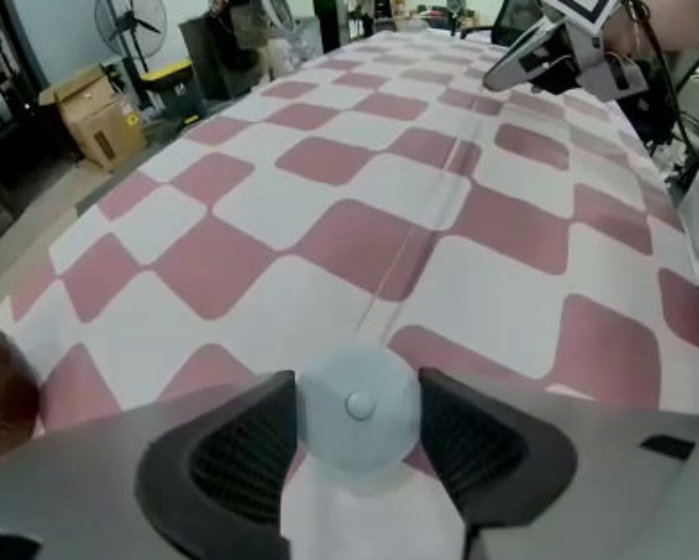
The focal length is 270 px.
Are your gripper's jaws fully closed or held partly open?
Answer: Partly open, around an object
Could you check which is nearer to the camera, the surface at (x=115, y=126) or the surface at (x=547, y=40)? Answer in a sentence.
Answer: Of the surface at (x=547, y=40) and the surface at (x=115, y=126), the one nearer the lens is the surface at (x=547, y=40).
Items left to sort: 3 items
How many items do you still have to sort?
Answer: There are 3 items left to sort.
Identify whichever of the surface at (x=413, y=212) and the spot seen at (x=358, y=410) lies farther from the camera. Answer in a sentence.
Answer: When the surface at (x=413, y=212) and the spot seen at (x=358, y=410) are compared by camera distance, the farther is the surface at (x=413, y=212).
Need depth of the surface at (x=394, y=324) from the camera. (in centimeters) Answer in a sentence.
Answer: Seen from the camera, the surface at (x=394, y=324) lies at a depth of 14.9 cm.
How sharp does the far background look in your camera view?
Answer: Somewhat soft and blurry
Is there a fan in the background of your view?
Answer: Yes, there is a fan at the upper left.
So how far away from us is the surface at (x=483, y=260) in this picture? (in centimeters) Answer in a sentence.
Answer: The surface at (x=483, y=260) sits 16.6 cm from the camera.
